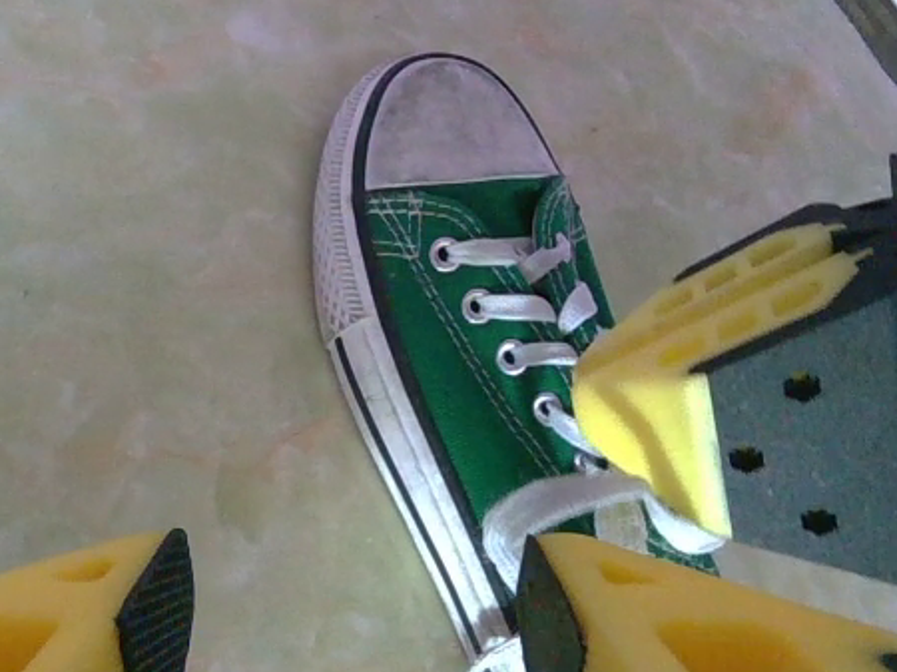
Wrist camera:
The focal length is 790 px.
The grey-white toe cap at (x=451, y=120) lies to the gripper's right.
The shoe at (x=455, y=322) is located 13 centimeters from the end effector's fingertips.
From the lens, the grey-white toe cap at (x=451, y=120) is about 23 centimeters away.
